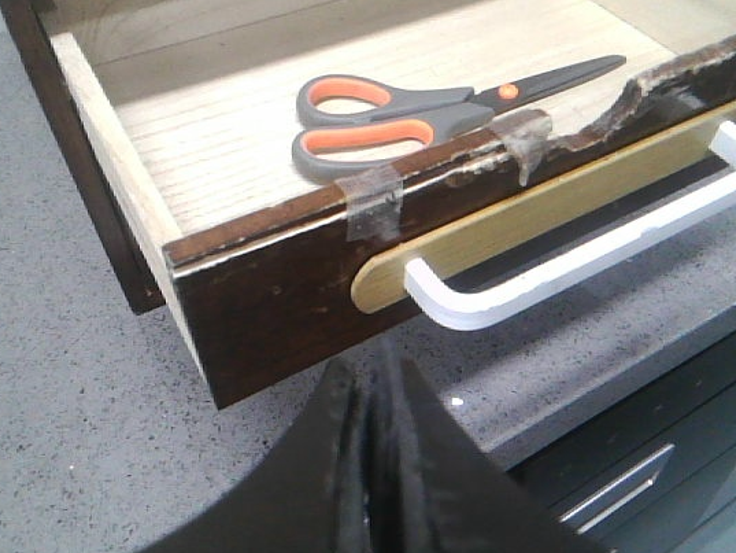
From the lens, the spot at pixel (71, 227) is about 472 mm away.
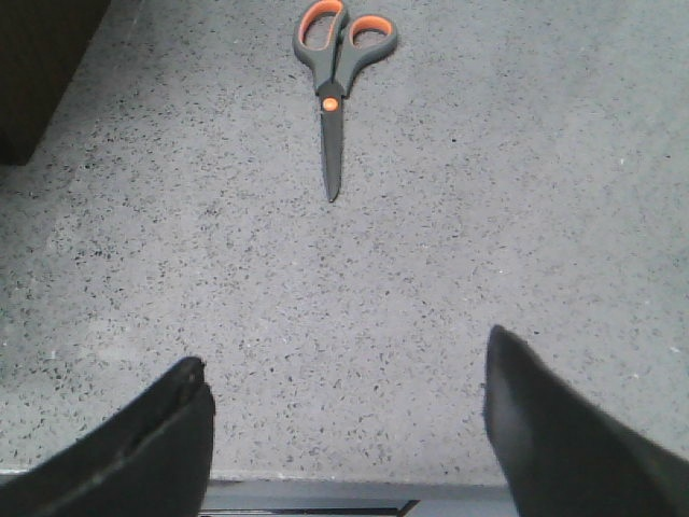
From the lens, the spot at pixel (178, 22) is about 412 mm away.
